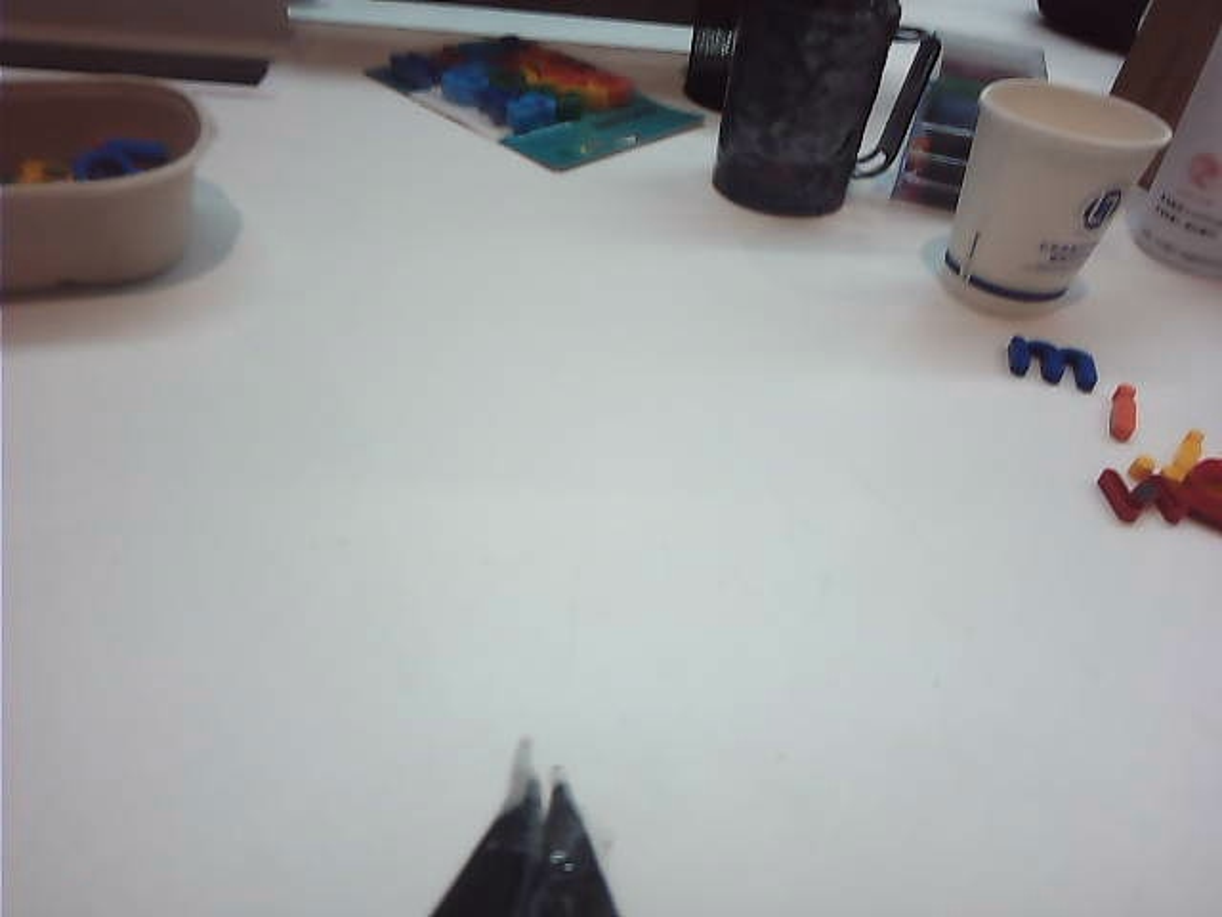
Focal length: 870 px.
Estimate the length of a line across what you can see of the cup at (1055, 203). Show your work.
Physical size: about 9.8 cm
Edge pixels: (1030, 313), (1081, 90)
Size in the image = sqrt((1081 - 1030)^2 + (313 - 90)^2) = 229 px
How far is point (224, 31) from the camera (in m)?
0.566
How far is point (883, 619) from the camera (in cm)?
25.1
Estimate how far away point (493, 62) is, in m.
0.555
